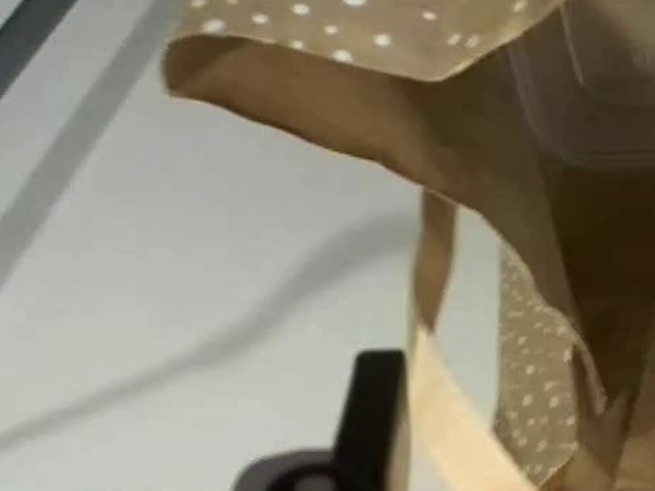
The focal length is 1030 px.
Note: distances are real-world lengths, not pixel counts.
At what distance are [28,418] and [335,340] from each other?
216 mm

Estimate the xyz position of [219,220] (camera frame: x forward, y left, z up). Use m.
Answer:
(0.863, 0.085, 0.020)

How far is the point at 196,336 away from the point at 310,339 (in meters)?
0.083

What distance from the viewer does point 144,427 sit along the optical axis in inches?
28.91

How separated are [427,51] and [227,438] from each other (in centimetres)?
51.6

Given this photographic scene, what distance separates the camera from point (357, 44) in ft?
0.840

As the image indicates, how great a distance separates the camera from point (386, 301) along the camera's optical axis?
2.640 feet

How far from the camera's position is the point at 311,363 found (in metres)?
0.767

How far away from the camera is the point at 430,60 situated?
0.251m

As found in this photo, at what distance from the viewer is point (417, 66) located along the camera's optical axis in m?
0.251

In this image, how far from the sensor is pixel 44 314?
0.798m

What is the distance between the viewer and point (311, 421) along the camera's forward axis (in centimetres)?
73.4

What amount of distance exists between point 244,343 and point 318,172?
190 millimetres

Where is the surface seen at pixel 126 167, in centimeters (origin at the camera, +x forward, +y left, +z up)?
(90.0, 16.3, 6.4)

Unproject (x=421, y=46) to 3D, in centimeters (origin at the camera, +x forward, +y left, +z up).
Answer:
(25.4, -2.4, 4.9)

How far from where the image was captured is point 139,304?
80.6 cm
